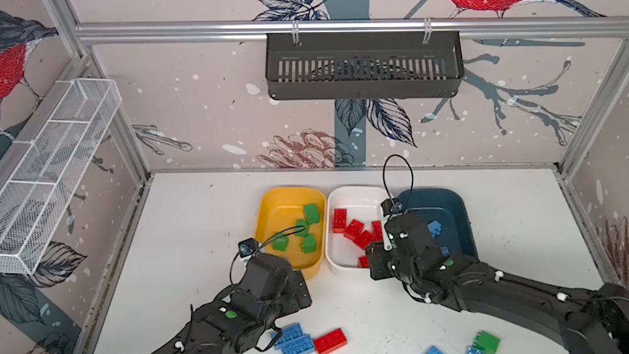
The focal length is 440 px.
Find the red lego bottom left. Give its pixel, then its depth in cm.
(334, 340), 90.8 cm
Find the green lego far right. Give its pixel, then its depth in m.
(489, 344), 0.889 m
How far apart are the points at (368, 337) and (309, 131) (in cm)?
56.2
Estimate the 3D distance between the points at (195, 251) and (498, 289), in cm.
72.9
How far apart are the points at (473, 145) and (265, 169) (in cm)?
58.7
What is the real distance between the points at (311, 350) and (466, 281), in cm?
39.5
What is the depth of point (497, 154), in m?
1.246
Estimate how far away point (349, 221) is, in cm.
110.0
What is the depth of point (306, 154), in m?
1.248
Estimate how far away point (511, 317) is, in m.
0.575
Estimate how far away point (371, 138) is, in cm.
121.2
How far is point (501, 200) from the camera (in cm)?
116.5
